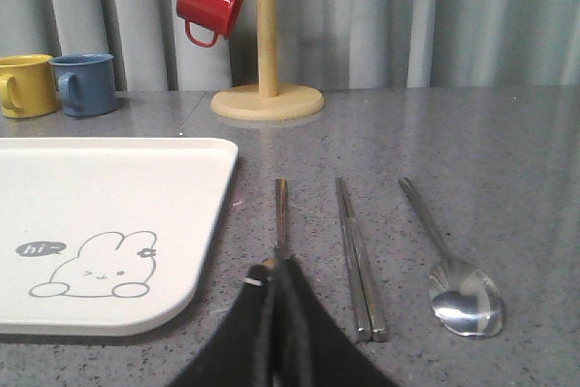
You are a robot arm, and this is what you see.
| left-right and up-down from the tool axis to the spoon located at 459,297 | right by 3.9 in and down by 3.3 in |
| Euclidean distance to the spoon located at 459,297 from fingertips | 7.0 in |
